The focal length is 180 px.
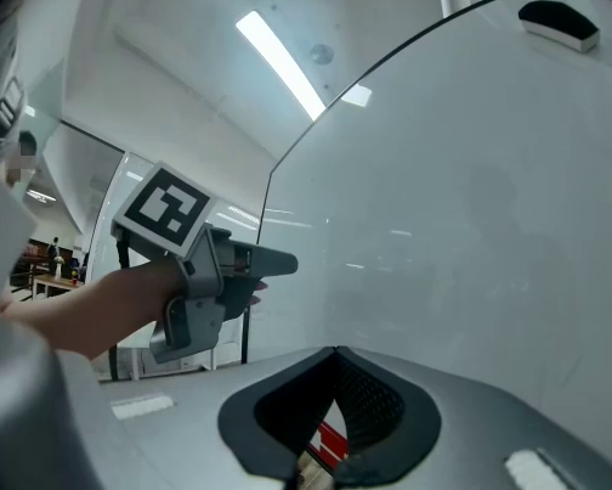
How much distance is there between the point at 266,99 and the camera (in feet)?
6.678

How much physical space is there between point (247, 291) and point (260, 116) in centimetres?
287.5

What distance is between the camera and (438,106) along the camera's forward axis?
0.188 m

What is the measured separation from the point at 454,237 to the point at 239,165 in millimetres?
3124

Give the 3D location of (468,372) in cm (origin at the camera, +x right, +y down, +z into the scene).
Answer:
(14.9, 12.1, 10.8)

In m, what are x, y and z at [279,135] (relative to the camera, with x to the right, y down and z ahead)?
(-0.436, -1.675, 2.645)

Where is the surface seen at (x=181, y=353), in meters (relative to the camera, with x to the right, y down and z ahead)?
(-0.113, 0.092, 0.134)

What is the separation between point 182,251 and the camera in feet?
0.423

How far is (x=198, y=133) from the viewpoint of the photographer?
222.9 centimetres

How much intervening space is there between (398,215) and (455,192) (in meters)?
0.078

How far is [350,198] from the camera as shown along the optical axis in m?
0.318

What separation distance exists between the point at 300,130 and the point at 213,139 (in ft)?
4.133

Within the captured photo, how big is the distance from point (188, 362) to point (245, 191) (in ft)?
8.623

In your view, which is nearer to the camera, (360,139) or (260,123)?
(360,139)

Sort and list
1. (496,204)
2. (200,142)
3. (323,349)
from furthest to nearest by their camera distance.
(200,142), (496,204), (323,349)

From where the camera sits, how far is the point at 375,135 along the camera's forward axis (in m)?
0.294

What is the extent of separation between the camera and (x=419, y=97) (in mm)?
220

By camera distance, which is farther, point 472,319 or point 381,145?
point 381,145

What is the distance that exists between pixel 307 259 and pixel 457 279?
0.296 metres

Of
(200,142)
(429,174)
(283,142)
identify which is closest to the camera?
(429,174)

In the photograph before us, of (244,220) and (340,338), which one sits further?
(244,220)

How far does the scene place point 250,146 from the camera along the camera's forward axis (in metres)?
2.844

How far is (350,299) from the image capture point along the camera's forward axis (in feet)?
0.876
